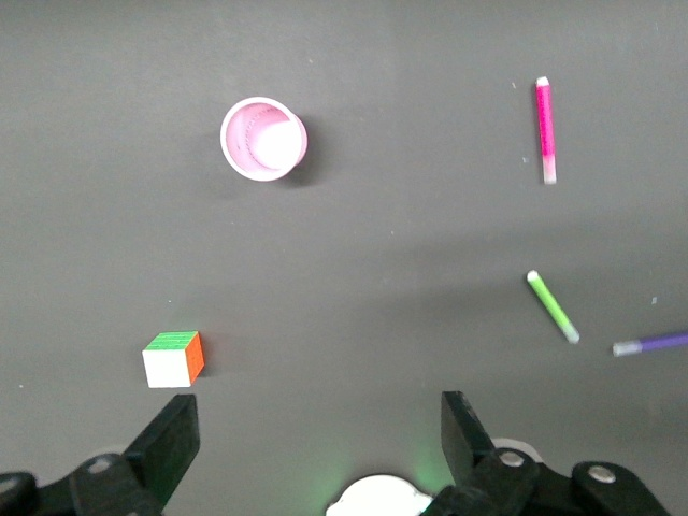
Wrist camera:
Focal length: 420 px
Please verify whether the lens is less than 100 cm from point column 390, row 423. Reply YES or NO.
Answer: YES.
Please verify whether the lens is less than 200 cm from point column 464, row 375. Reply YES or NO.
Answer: YES.
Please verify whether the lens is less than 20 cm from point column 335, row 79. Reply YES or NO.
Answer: NO.
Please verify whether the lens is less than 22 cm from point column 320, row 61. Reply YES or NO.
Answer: NO.
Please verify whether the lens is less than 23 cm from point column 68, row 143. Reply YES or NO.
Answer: NO.
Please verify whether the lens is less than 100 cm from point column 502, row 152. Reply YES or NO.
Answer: YES.
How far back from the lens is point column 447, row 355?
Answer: 64.0 cm.
